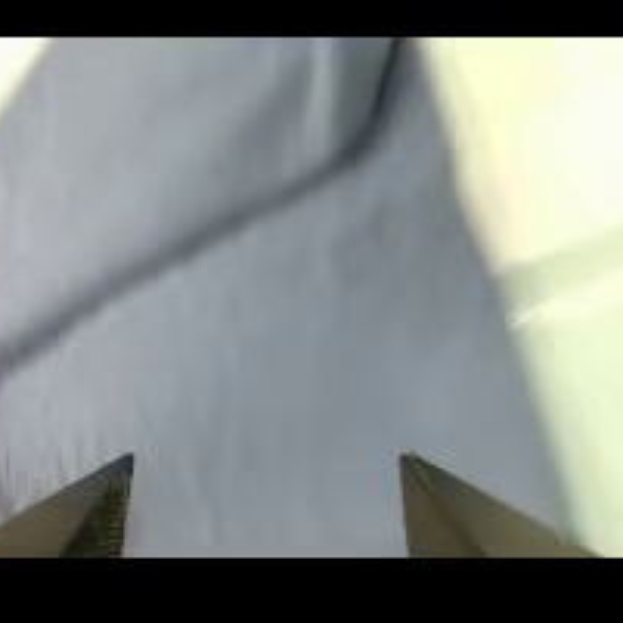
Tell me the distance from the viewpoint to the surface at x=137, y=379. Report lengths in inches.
17.0

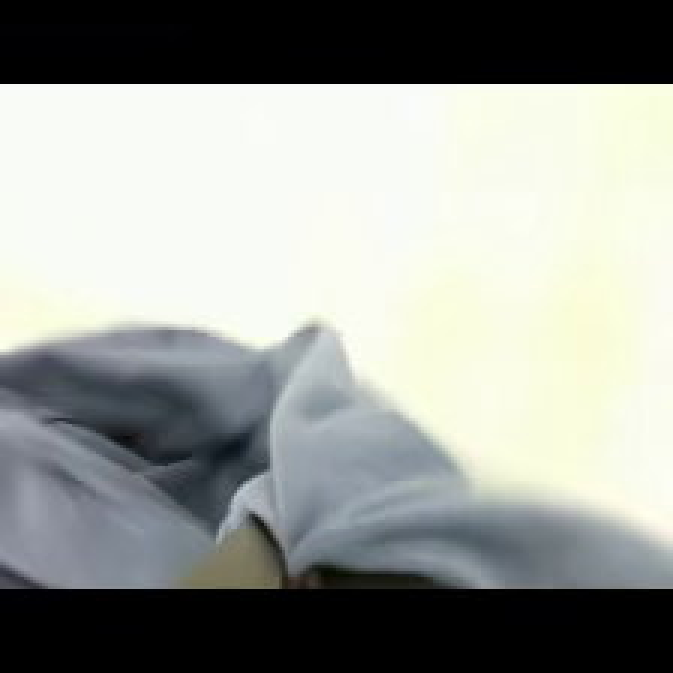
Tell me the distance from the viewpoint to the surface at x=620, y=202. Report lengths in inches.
11.6

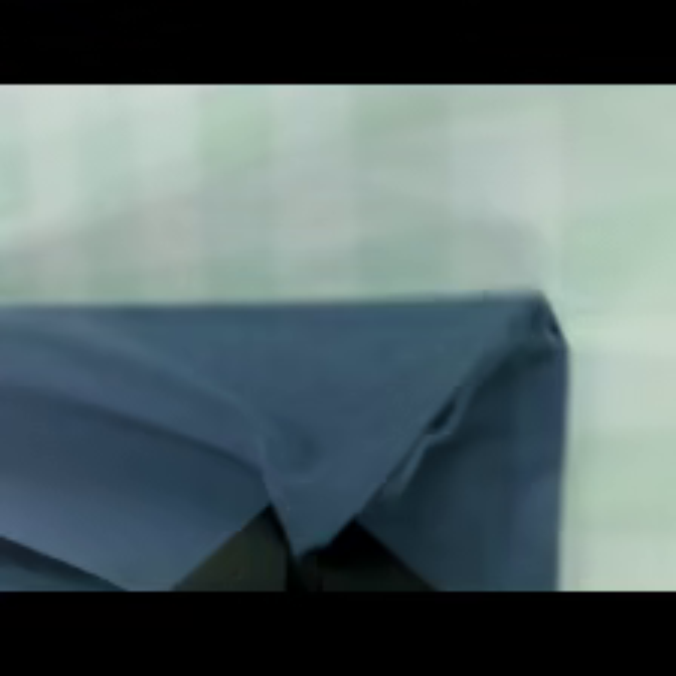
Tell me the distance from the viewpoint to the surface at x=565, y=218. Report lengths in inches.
9.6

